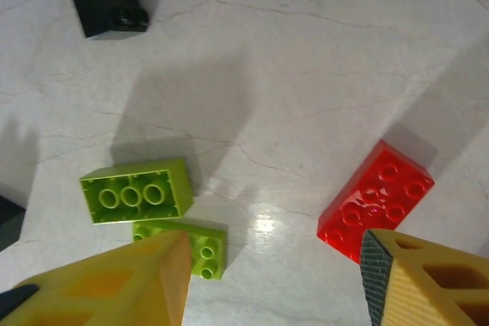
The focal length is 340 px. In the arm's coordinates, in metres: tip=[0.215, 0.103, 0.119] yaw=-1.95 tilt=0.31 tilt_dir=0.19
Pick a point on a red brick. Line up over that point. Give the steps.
Red brick: at (375, 199)
Going straight down, the gripper lands at: (307, 144)
Offset right in the picture ≈ 0.037 m
Offset up in the picture ≈ -0.022 m
Picture right, in the arm's axes = (cos(yaw), sin(yaw)) = (cos(-1.95), sin(-1.95)) = (-0.370, -0.929)
Picture up, in the arm's axes = (-sin(yaw), cos(yaw)) = (0.929, -0.370)
Move = offset right × picture right + offset up × picture up = 0.037 × (-0.370, -0.929) + (-0.022) × (0.929, -0.370) = (-0.034, -0.026) m
Goal = tip + move = (0.215, 0.103) + (-0.034, -0.026) = (0.181, 0.077) m
Length of the move = √((-0.034)² + (-0.026)²) = 0.043 m
Lined up to begin with (within 0.02 m)? 0.043 ≥ 0.02, so no
